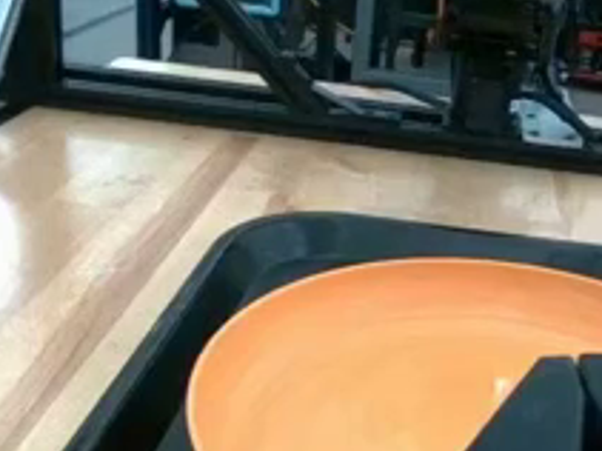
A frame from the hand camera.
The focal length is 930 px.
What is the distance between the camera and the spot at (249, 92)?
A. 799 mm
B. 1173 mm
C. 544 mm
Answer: A
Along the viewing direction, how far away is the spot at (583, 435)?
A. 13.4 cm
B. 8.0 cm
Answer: B
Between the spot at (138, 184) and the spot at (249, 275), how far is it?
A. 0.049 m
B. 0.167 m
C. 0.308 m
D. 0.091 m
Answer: B
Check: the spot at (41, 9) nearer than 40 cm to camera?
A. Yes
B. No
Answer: B
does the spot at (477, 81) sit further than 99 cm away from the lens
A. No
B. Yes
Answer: A
